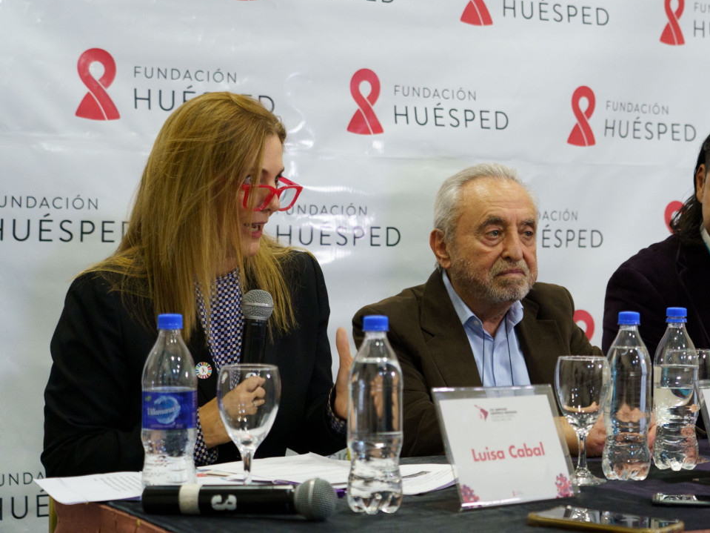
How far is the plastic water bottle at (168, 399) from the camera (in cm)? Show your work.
Endpoints: (168, 313), (168, 484)
Physical size ≈ 19.9 cm
Size in the image = 484 − 313 = 171 px
Focal length ≈ 2820 px
Distance from the camera = focal length × physical size / size in the image = 2820 × 19.9 / 171 = 328.2 cm
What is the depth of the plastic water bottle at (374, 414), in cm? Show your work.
Endpoints: (375, 315), (374, 513)
Physical size ≈ 22.7 cm
Size in the image = √((375 − 374)² + (513 − 315)²) = 198 px
Distance from the camera = focal length × physical size / size in the image = 2820 × 22.7 / 198 = 323.3 cm
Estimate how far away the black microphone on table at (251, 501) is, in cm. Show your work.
Endpoints: (141, 499), (337, 499)
Physical size ≈ 21.9 cm
Size in the image = 337 − 141 = 196 px
Distance from the camera = focal length × physical size / size in the image = 2820 × 21.9 / 196 = 315.1 cm
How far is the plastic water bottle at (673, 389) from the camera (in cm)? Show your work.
Endpoints: (676, 307), (676, 471)
Physical size ≈ 20.7 cm
Size in the image = 471 − 307 = 164 px
Distance from the camera = focal length × physical size / size in the image = 2820 × 20.7 / 164 = 355.9 cm
